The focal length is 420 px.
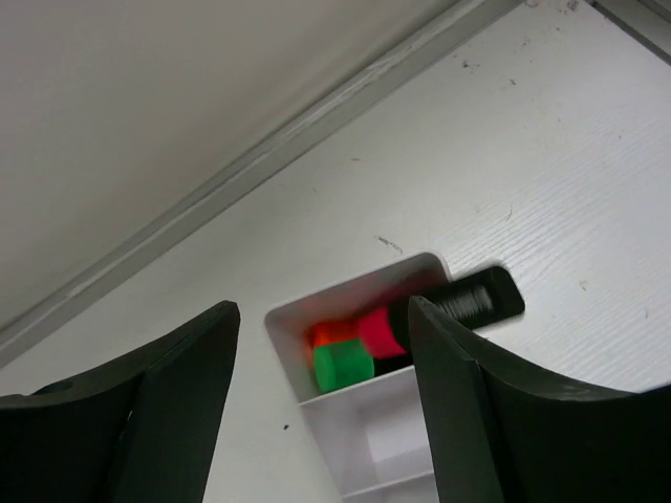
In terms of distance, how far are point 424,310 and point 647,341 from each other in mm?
236

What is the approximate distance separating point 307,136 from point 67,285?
0.979 ft

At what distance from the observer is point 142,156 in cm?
35.6

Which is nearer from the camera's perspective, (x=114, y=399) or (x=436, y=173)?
(x=114, y=399)

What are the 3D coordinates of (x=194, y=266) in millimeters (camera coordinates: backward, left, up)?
(-390, 135, -11)

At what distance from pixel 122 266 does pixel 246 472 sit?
23.6cm

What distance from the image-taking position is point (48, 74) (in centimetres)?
25.9

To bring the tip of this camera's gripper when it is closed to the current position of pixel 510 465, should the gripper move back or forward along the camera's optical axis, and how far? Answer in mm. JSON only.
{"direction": "back", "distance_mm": 85}

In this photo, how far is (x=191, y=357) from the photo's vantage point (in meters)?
0.103

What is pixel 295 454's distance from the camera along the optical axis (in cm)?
31.7

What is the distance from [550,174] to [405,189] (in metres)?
0.114

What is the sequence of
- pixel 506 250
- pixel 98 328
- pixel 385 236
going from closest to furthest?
pixel 506 250 < pixel 385 236 < pixel 98 328

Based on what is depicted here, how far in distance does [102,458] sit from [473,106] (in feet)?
1.204

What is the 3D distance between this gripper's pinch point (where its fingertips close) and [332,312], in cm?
8.6

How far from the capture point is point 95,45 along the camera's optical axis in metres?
0.260

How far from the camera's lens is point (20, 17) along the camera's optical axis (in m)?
0.227

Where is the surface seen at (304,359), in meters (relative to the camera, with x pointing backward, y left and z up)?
(-0.235, 0.019, -0.060)

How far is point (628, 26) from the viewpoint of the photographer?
343 millimetres

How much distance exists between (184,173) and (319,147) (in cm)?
13.5

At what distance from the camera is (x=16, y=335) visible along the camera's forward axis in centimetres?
43.2

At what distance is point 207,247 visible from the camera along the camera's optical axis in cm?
39.2

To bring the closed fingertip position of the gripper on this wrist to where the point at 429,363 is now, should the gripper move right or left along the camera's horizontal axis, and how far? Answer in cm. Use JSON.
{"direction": "right", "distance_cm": 3.2}

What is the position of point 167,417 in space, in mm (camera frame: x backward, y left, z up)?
(-89, 37, -35)

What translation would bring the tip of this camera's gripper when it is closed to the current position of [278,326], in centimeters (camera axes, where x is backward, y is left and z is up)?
(-7.1, 2.6, -1.9)

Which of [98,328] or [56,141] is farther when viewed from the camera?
[98,328]

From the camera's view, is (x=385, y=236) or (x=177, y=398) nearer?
(x=177, y=398)

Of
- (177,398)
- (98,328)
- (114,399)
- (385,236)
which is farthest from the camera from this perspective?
(98,328)
